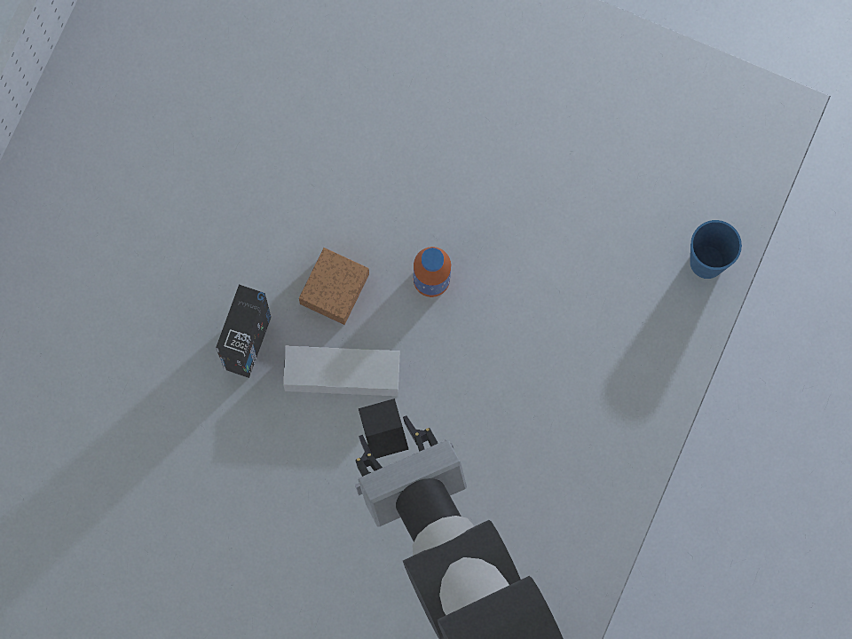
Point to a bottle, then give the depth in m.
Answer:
(431,272), 3.529 m

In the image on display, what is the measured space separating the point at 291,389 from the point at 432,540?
0.45 m

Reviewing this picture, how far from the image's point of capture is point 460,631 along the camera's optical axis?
2.97 m

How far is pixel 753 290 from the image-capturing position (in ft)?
14.88

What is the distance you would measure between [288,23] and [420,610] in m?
0.85

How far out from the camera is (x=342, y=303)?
141.46 inches

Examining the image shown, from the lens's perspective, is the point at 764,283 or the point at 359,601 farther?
the point at 764,283

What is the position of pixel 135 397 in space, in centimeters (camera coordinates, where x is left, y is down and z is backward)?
(39.9, 10.7, -361.0)

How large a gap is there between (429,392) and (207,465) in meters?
0.32

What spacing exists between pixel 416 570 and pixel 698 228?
68.2 centimetres

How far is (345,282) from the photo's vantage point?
359.9 centimetres

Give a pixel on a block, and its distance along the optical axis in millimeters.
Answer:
(341, 371), 3564 millimeters

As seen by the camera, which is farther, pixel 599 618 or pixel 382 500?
pixel 599 618

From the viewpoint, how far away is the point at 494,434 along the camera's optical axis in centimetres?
360.5

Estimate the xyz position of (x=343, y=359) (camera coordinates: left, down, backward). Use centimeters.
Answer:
(11.3, 5.5, -356.7)

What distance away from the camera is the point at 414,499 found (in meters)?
3.27

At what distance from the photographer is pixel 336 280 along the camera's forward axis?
3599 millimetres

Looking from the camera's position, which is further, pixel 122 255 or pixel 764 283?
pixel 764 283

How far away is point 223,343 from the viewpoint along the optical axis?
3.46 meters
